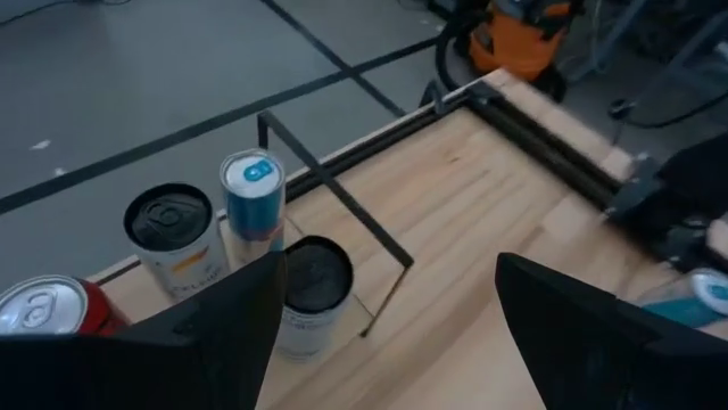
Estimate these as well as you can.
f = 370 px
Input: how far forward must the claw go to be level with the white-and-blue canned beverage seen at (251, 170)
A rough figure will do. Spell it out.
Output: twenty centimetres
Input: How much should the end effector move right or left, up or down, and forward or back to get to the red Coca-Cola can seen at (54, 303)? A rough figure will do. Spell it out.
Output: left by twenty-one centimetres, down by eight centimetres and forward by ten centimetres
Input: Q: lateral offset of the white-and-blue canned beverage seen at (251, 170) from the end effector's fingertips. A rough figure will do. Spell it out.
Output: left by eleven centimetres
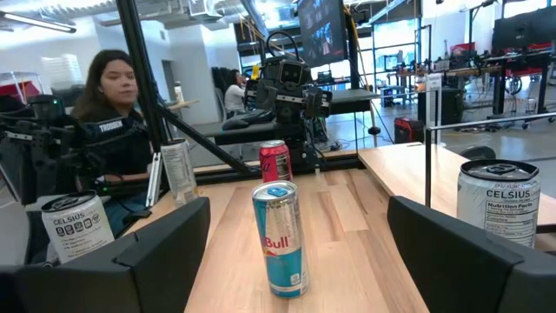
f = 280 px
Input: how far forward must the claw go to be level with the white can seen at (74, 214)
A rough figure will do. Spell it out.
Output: seventeen centimetres
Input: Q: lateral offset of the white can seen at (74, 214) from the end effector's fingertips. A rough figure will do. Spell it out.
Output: left by twenty-three centimetres
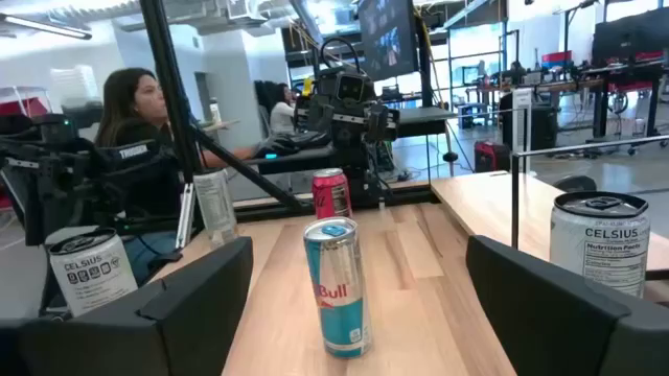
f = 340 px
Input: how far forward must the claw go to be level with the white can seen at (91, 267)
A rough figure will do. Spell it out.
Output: seventeen centimetres
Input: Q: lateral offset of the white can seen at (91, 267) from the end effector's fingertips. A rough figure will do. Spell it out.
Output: left by twenty-three centimetres
